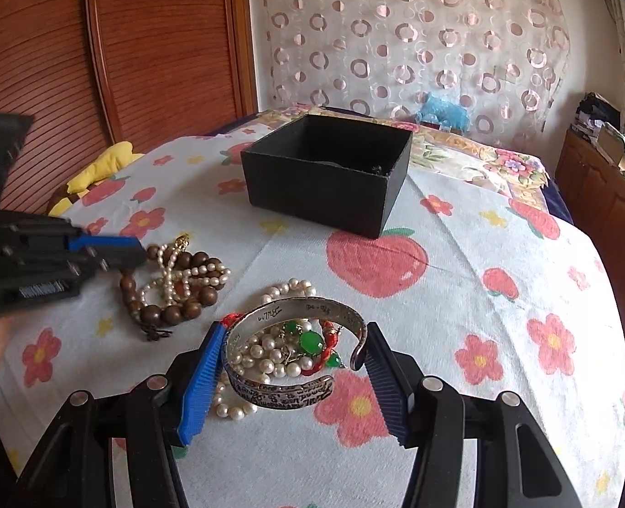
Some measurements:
Point x=403, y=60 further away than point x=301, y=405?
=> Yep.
When you look at this photo, can you tell me which of the two, point x=69, y=156 or point x=307, y=331, is positioned farther away from the camera that took it?
=> Point x=69, y=156.
Depth reading at point x=417, y=59 in cm?
=> 149.0 cm.
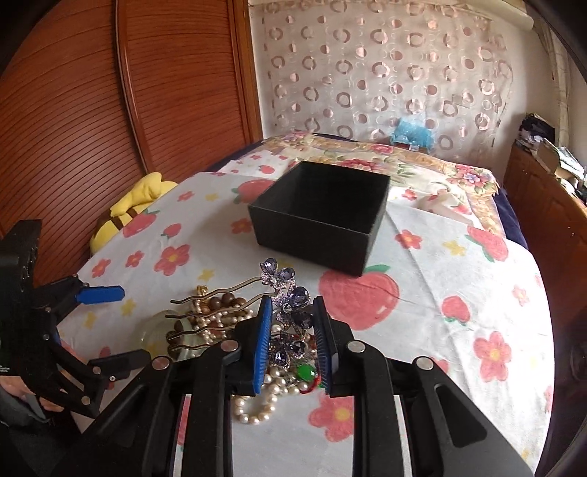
Point x=391, y=170 further away than point x=269, y=78?
=> Nope.
When you look at this photo, can you tell me which of the two, point x=208, y=349 or point x=220, y=116, is positioned farther away from the camera that took it?
=> Point x=220, y=116.
Depth reading at point x=249, y=67 in cm?
=> 163.4 cm.
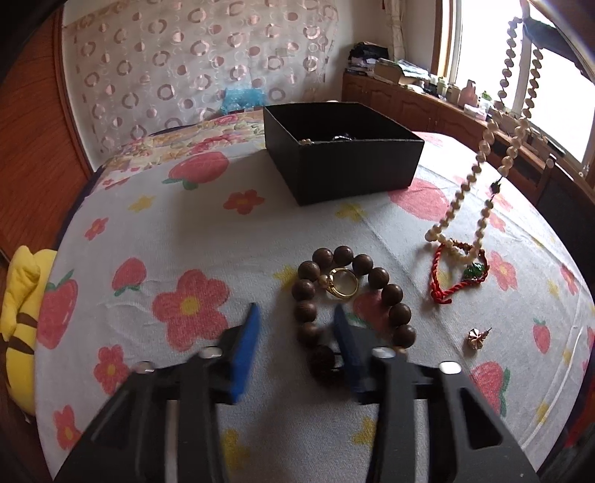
Point x=233, y=279 further away than point x=412, y=109?
=> Nope.
When you look at this photo, can you tell me which of the two, point x=184, y=392 or point x=199, y=182, is positioned farther away from the camera that took it?
=> Point x=199, y=182.
Depth reading at point x=414, y=323 in cm?
=> 12.3 cm.
